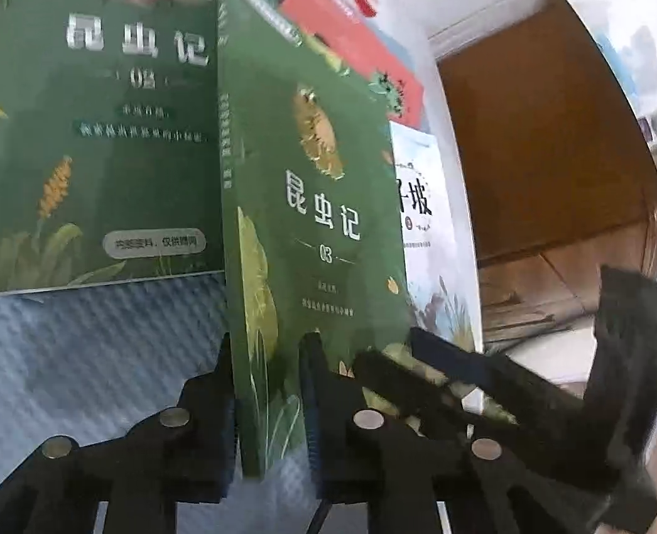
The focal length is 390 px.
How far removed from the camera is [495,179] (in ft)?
1.554

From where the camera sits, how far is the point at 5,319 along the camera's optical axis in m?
0.092

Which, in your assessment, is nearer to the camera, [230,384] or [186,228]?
[230,384]

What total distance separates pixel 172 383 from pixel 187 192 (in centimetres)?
7.3

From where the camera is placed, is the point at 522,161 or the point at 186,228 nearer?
the point at 186,228

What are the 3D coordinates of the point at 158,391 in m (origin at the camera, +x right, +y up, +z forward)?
(-0.062, -0.048, 0.130)

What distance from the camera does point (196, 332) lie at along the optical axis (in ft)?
0.476

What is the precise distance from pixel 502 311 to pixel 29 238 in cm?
80.7

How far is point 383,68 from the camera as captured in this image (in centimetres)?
31.0

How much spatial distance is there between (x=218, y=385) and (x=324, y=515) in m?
0.139

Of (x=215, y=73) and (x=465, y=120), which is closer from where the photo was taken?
(x=215, y=73)

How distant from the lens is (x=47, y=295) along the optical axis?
0.338 feet

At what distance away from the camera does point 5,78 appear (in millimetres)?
86

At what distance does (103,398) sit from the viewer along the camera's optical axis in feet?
0.373

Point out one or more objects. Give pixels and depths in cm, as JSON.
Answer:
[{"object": "brown wooden cabinet", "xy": [538, 152], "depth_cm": 43.1}]

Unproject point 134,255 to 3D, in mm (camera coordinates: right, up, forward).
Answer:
(-63, 3, 115)

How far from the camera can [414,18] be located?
19.36 inches

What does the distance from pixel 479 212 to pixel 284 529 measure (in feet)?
1.445
